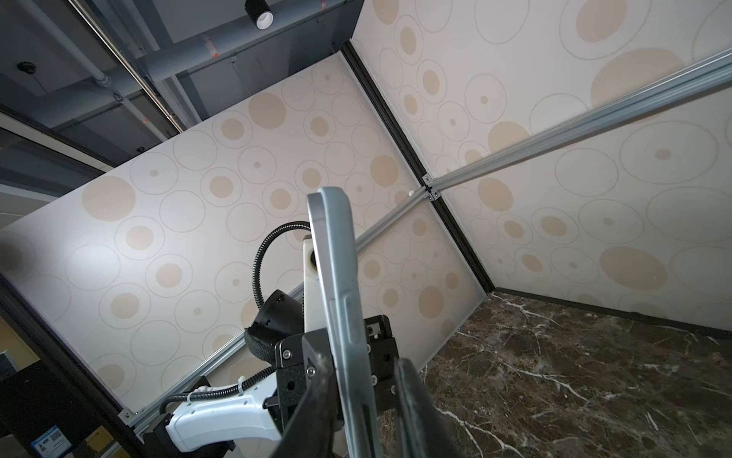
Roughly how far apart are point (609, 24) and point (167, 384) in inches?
43.52

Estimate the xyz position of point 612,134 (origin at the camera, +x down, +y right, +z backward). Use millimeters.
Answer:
(-150, 429, -443)

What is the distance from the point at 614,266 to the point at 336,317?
734 mm

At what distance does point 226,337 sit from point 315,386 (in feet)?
2.465

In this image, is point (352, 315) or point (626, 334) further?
point (626, 334)

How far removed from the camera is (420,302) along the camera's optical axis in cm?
89.0

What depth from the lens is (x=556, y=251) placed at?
662 mm

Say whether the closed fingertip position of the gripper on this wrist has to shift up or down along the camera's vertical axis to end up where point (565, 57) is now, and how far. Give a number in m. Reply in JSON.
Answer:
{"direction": "up", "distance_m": 0.319}

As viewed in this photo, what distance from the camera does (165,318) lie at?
25.67 inches

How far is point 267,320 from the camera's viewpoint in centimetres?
28.1

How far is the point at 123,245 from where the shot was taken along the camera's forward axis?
0.631 metres

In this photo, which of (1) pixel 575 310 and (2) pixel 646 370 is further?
(1) pixel 575 310

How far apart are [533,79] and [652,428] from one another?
1.897 ft

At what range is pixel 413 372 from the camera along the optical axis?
0.084 metres

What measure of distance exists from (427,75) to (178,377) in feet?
3.189

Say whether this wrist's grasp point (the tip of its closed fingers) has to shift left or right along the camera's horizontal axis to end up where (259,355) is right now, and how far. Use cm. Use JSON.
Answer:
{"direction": "left", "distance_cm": 12.4}

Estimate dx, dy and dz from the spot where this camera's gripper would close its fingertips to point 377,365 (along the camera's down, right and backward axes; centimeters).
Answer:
(5.8, 1.0, -12.1)

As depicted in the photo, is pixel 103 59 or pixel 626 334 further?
pixel 103 59

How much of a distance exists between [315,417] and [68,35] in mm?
2694

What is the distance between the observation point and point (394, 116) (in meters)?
0.869

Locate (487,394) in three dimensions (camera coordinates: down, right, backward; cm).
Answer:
(37.0, 29.2, -60.6)

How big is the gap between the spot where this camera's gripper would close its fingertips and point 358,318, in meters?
0.018

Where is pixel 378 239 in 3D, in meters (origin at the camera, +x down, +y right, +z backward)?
(0.037, 0.046, -0.852)

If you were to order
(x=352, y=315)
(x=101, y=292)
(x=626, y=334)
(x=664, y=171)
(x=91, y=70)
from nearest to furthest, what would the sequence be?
(x=352, y=315) → (x=664, y=171) → (x=626, y=334) → (x=101, y=292) → (x=91, y=70)

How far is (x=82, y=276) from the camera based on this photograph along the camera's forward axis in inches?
23.77

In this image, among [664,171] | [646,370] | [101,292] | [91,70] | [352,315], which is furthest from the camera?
[91,70]

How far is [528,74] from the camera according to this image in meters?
0.488
